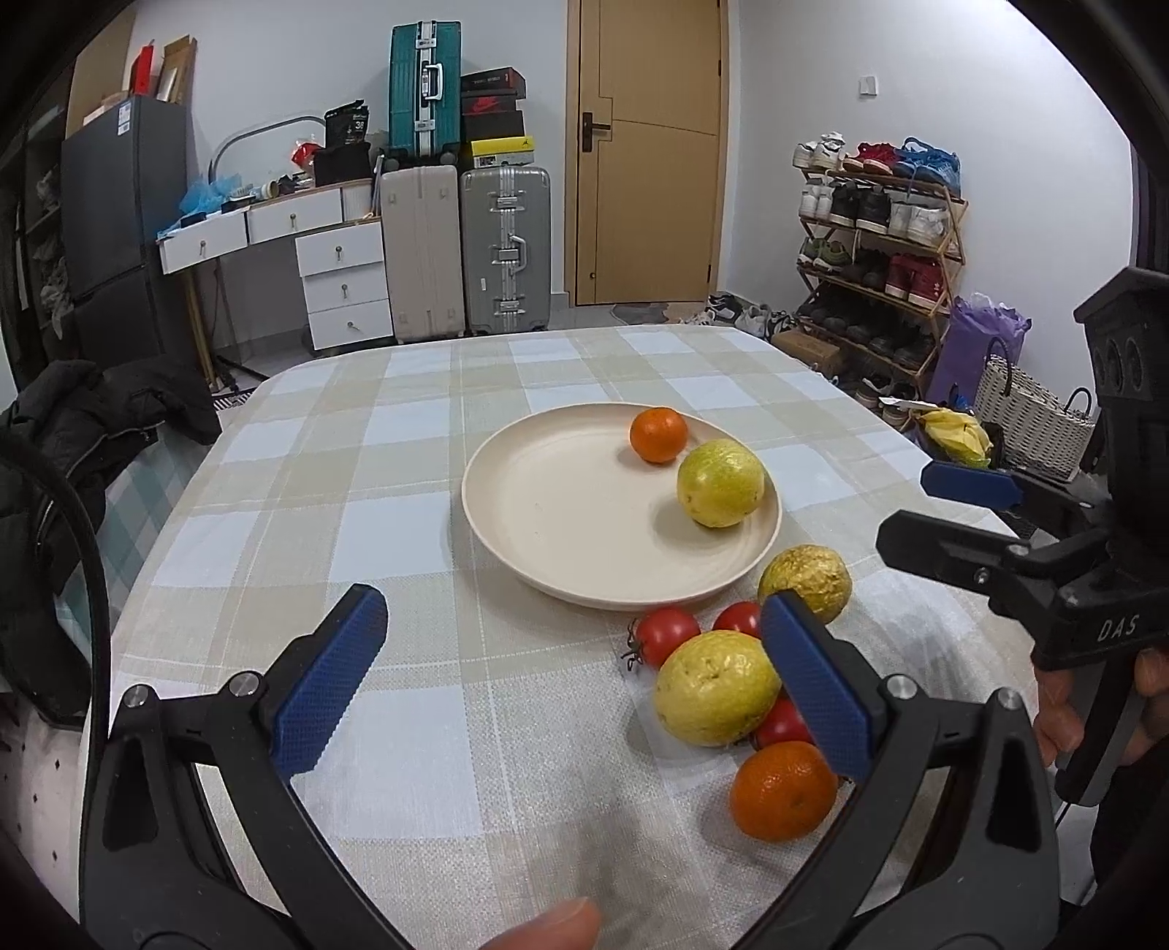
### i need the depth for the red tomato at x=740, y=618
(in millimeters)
Maybe 209 millimeters.

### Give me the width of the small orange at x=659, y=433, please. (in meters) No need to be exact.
The small orange at x=659, y=433: about 0.05 meters.

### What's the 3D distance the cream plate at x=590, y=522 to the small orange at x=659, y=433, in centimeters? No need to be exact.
Roughly 9 centimeters.

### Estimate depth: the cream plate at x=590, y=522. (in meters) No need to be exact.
Around 0.31 meters.

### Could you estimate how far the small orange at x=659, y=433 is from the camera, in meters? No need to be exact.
Maybe 0.35 meters.

